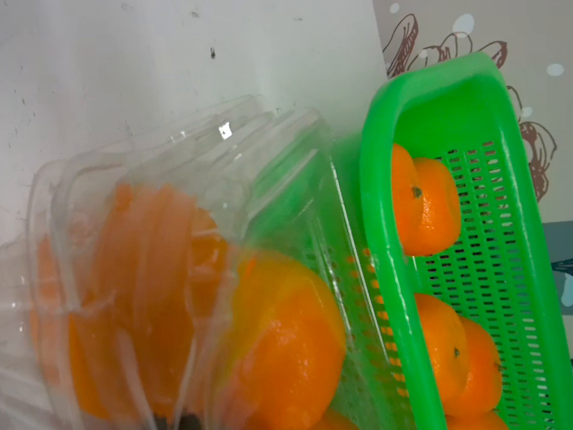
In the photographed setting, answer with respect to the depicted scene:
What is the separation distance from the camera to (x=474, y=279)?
43.5 centimetres

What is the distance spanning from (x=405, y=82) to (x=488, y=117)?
0.21 metres

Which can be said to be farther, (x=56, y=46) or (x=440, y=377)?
(x=440, y=377)

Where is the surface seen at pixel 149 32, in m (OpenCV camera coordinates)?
(-0.074, -0.093, 0.210)

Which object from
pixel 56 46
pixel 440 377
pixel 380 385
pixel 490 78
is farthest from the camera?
pixel 490 78

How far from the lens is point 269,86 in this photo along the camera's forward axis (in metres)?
0.30

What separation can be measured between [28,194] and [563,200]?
46.9 cm

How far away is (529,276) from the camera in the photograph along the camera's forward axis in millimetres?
415

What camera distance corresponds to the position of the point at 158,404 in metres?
0.09

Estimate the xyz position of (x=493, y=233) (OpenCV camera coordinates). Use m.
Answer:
(0.168, 0.014, 0.418)

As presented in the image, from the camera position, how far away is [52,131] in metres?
0.16

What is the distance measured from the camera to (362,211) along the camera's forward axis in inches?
7.32

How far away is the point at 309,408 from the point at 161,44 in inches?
7.14

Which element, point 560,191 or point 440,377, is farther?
point 560,191

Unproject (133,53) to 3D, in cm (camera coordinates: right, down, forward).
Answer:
(-7.9, -7.9, 20.0)

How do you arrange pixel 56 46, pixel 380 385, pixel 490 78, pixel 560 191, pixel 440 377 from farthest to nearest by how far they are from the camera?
pixel 560 191 → pixel 490 78 → pixel 440 377 → pixel 380 385 → pixel 56 46

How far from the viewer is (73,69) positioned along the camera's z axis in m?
0.17

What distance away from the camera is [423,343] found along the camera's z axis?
7.62 inches

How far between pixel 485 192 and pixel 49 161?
0.37 meters

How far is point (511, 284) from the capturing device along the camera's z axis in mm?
422

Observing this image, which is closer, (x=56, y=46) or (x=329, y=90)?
(x=56, y=46)

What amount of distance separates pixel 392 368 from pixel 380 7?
404 mm
